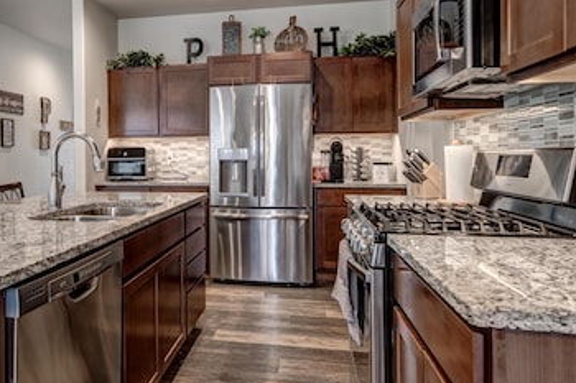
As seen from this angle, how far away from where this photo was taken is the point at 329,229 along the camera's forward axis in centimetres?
451

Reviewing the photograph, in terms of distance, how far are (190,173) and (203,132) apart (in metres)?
0.56

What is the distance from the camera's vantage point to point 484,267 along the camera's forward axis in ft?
4.10

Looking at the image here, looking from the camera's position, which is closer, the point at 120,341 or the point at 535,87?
the point at 120,341

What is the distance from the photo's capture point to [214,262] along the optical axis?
4.49 metres

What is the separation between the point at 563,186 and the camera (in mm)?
1767

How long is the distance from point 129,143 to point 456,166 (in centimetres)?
349

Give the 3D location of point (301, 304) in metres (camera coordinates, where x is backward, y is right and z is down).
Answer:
(-3.97, 0.08, 0.89)

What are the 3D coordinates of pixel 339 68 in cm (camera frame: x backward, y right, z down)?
(-474, 47, -121)

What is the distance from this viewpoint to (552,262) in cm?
133

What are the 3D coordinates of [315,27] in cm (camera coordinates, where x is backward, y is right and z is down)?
(-501, 26, -172)

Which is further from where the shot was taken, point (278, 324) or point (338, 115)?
point (338, 115)

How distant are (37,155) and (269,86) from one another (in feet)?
11.5

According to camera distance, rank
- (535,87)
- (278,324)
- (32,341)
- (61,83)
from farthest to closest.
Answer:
(61,83), (278,324), (535,87), (32,341)

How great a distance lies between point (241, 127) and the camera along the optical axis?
4.39 meters

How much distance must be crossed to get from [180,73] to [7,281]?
3.99 m

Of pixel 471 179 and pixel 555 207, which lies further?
pixel 471 179

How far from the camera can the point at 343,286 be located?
2297mm

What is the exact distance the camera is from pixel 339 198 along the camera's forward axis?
4515 mm

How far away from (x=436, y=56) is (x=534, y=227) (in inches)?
27.5

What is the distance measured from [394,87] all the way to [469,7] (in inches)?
124

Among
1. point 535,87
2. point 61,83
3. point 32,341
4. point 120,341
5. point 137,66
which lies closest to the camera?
point 32,341

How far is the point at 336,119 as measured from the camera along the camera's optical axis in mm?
4795
